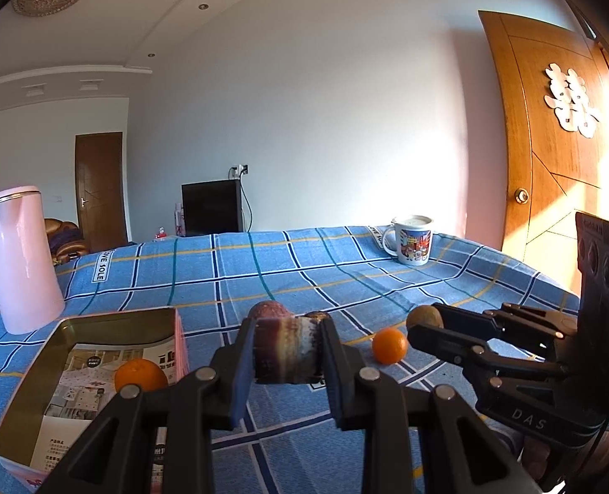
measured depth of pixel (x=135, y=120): 296 cm
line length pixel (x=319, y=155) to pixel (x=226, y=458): 150 cm
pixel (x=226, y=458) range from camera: 12 cm
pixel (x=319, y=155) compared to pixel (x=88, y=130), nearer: pixel (x=319, y=155)
